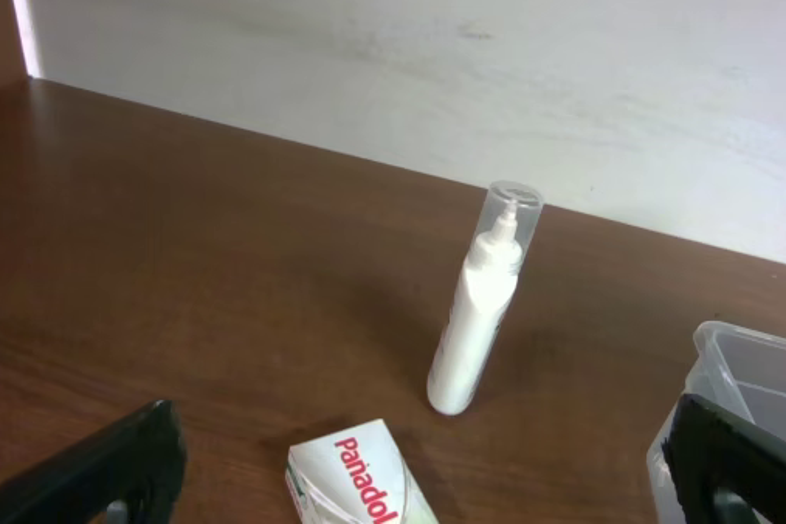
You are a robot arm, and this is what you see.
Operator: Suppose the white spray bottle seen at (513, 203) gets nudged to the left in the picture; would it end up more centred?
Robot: Yes
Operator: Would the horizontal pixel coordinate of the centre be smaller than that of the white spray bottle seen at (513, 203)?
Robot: Yes
